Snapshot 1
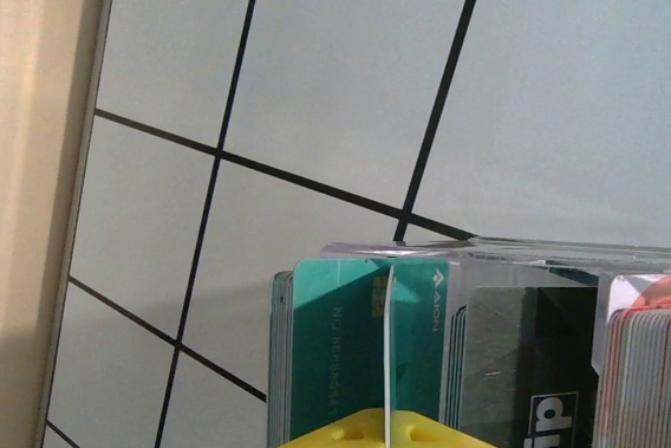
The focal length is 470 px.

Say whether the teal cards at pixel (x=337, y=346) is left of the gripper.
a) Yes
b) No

a) Yes

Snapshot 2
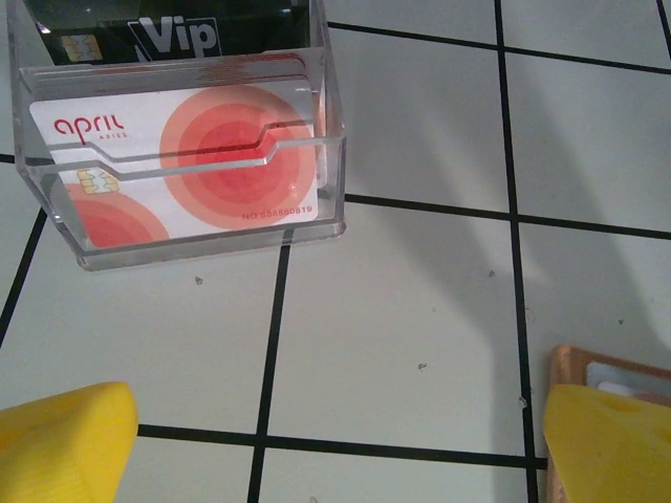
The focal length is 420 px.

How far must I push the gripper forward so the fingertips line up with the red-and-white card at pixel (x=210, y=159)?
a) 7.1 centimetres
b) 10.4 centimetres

a) 7.1 centimetres

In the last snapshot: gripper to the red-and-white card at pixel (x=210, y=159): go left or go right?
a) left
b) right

a) left

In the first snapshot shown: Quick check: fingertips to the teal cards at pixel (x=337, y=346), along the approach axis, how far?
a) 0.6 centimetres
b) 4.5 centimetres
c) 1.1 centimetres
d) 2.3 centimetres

d) 2.3 centimetres

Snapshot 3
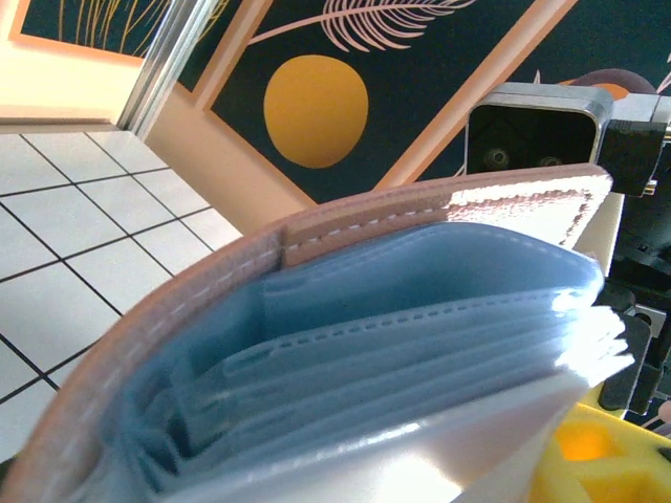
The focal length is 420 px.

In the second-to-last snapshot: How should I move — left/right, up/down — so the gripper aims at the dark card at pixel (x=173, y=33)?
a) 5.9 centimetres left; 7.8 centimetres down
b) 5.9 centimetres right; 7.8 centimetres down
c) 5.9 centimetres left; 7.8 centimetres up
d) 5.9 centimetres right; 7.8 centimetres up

c) 5.9 centimetres left; 7.8 centimetres up

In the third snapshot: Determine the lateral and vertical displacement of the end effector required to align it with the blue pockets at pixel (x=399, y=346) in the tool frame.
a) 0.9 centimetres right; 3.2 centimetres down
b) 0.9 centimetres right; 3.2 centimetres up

b) 0.9 centimetres right; 3.2 centimetres up

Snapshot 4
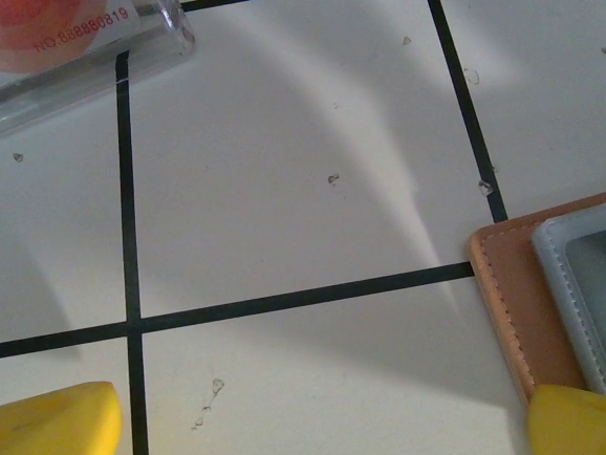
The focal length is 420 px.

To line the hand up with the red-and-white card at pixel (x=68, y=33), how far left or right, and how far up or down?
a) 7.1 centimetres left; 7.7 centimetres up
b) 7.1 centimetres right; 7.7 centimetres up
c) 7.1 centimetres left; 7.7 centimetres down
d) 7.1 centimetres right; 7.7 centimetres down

a) 7.1 centimetres left; 7.7 centimetres up

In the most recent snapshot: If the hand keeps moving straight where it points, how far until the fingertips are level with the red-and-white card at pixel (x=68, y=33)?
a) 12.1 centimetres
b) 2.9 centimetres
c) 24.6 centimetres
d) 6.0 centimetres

d) 6.0 centimetres

